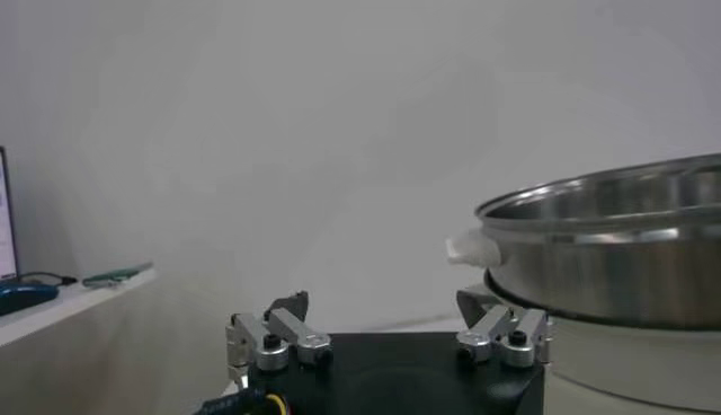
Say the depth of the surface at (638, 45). 0.600 m
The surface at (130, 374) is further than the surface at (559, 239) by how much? 0.465 m
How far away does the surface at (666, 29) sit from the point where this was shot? 0.594 m
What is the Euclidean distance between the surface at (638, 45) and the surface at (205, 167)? 0.770 m
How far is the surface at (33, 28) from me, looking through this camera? 0.686 m
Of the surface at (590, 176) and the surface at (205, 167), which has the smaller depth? The surface at (590, 176)
